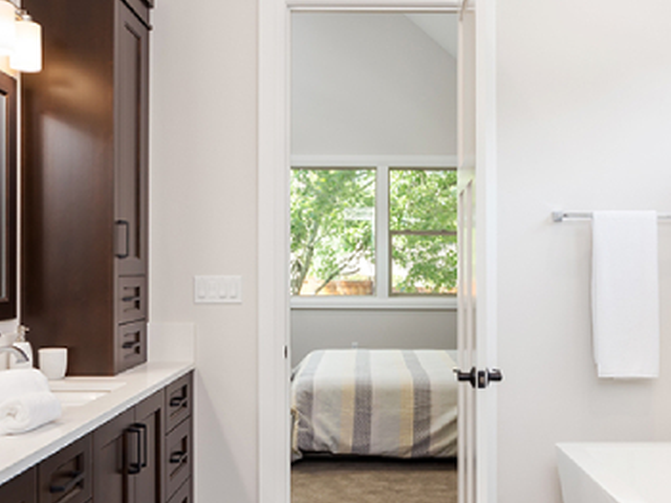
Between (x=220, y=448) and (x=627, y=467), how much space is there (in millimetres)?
1492

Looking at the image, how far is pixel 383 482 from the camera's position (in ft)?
11.7

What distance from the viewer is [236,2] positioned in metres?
2.76

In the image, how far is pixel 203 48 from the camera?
2768 millimetres

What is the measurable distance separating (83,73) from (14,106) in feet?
0.82

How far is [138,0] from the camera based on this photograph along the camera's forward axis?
8.72 ft

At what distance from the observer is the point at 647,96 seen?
2686mm

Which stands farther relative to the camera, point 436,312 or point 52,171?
point 436,312

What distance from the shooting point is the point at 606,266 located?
256 cm

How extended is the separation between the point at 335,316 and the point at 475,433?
164 inches

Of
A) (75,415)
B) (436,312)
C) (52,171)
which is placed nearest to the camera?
(75,415)

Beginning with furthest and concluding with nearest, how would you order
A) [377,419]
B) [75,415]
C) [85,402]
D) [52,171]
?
[377,419]
[52,171]
[85,402]
[75,415]

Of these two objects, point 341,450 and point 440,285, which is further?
point 440,285

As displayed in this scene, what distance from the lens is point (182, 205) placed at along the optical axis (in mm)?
2740

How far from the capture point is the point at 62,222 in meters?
2.43

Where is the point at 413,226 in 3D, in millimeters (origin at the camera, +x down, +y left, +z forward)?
(-210, -699, 6197)

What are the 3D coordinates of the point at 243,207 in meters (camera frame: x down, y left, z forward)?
(-0.16, 0.34, 2.73)

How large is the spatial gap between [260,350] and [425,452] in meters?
1.56

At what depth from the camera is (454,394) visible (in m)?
3.91

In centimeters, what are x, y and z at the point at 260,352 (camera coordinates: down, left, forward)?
(38, 27, 268)

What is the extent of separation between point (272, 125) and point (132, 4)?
0.63 meters

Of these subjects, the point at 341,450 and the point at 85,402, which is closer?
the point at 85,402

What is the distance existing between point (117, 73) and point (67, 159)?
333 millimetres
